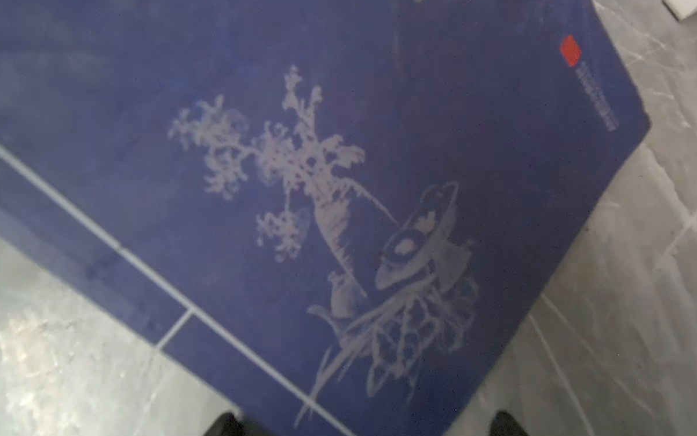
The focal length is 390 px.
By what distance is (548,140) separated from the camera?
4.63 inches

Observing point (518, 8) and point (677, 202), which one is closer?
point (518, 8)

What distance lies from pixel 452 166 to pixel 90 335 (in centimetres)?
10.2

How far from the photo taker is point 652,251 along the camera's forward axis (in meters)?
0.132

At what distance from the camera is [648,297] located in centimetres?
12.8

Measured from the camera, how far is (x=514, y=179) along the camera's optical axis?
0.114 meters

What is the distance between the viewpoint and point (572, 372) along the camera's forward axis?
0.118 meters

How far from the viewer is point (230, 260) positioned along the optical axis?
3.08 inches

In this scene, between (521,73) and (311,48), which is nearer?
(311,48)

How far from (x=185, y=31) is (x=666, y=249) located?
0.160 meters

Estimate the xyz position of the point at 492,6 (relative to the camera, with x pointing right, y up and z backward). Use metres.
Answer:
(0.041, 0.055, -0.107)

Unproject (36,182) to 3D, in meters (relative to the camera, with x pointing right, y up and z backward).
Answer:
(-0.049, 0.005, -0.063)

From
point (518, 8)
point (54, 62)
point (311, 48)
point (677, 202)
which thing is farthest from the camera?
point (677, 202)

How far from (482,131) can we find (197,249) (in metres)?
0.080

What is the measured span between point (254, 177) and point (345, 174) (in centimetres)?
2.2

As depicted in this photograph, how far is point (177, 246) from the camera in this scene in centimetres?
7.3

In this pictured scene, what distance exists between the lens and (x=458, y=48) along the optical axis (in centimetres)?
10.3

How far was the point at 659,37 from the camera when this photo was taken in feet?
0.507

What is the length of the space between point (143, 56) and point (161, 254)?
0.033 meters

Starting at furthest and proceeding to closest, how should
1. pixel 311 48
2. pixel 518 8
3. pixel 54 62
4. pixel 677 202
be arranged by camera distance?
pixel 677 202, pixel 518 8, pixel 311 48, pixel 54 62

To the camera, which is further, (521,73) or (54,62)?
(521,73)

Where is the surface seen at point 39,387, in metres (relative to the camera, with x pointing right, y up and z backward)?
(-0.074, -0.038, -0.097)
